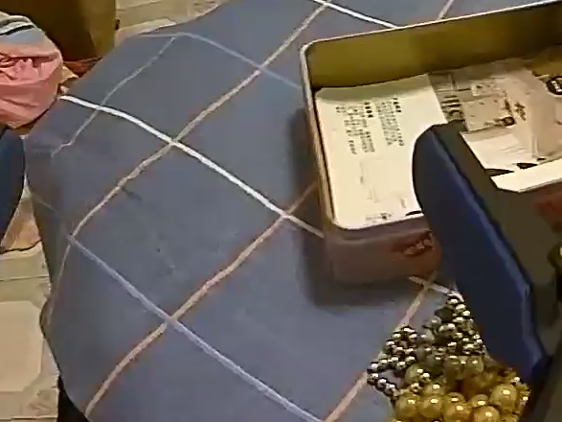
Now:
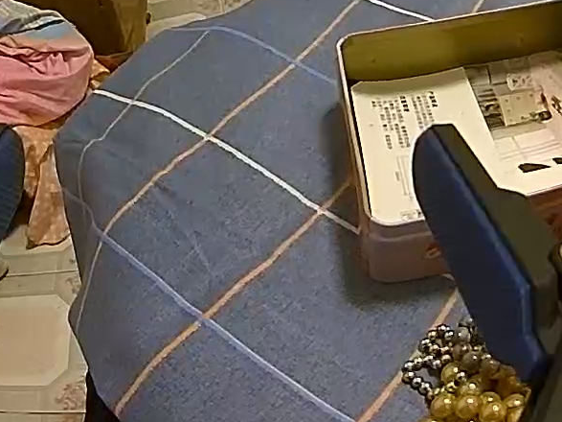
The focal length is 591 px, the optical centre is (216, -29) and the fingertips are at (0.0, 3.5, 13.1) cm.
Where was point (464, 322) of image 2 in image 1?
[428, 324]
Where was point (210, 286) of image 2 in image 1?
[176, 288]
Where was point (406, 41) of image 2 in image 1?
[371, 48]
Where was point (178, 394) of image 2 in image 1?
[147, 396]
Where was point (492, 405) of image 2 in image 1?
[456, 405]
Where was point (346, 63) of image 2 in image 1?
[310, 69]
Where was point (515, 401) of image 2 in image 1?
[480, 401]
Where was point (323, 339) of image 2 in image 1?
[288, 340]
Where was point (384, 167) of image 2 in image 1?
[348, 172]
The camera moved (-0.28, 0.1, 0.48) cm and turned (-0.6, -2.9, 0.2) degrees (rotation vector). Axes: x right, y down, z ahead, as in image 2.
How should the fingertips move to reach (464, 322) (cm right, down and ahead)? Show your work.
Same point in image 1: (428, 324)
Lens distortion: too large to triangulate
Depth ≈ 21.7 cm
Right of the camera ≈ 11.3 cm
Down from the camera ≈ 16.0 cm
Offset = (right, down, depth) − fingertips = (11.3, 16.0, 21.7) − (0.0, 3.5, 13.1) = (11.3, 12.5, 8.6) cm
If I closed now, would that point be between the fingertips? no
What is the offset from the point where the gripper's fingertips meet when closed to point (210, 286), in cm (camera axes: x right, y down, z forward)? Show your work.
Same point in image 1: (176, 288)
Lens distortion: too large to triangulate
Depth ≈ 26.3 cm
Right of the camera ≈ -0.3 cm
Down from the camera ≈ 15.6 cm
Offset = (right, down, depth) − fingertips = (-0.3, 15.6, 26.3) − (0.0, 3.5, 13.1) = (-0.3, 12.1, 13.2) cm
If I closed now, would that point be between the fingertips? no
